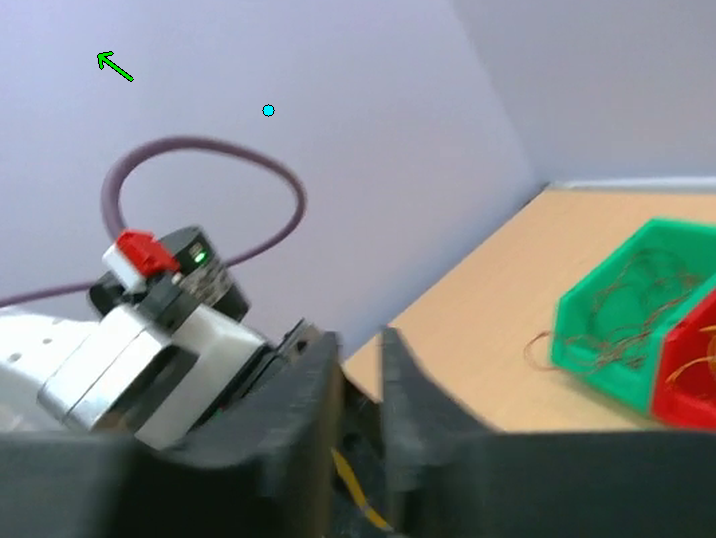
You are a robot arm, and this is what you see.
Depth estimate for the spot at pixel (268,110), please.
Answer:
~766 millimeters
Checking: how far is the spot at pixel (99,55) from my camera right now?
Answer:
~673 millimeters
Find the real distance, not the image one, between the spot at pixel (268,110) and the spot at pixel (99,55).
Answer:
~221 millimeters
